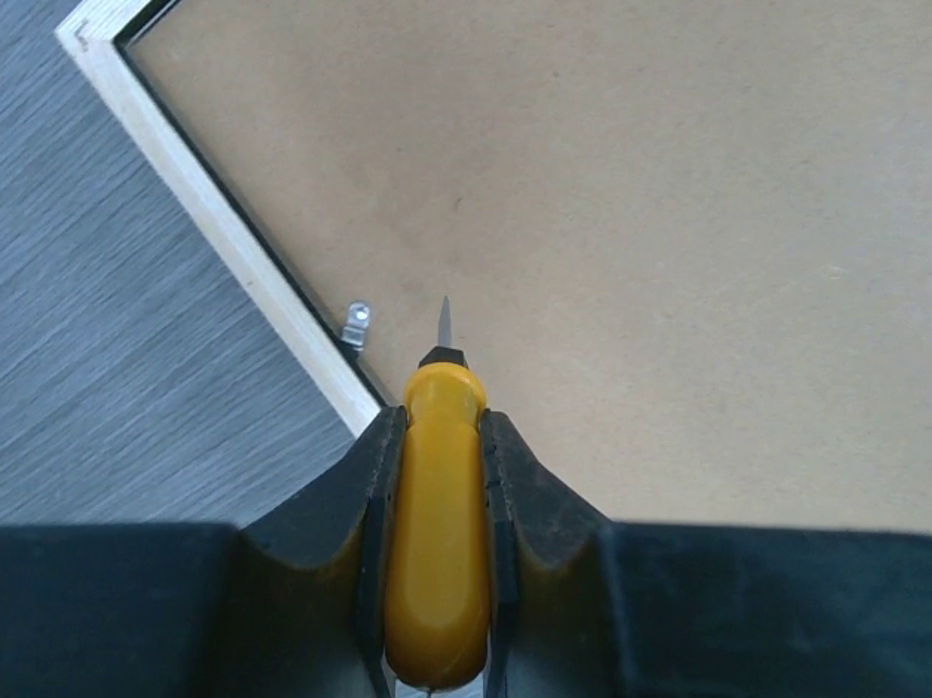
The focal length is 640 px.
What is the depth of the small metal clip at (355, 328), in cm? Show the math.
Actual size ≈ 1.8 cm
Edge pixels: (349, 347), (364, 302)
Size in pixels = √((364 − 349)² + (347 − 302)²) = 47 px
Depth = focal length × actual size / size in pixels = 640 × 1.8 / 47 = 24.5 cm
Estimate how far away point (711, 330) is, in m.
0.218
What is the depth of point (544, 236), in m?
0.218
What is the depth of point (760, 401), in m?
0.222
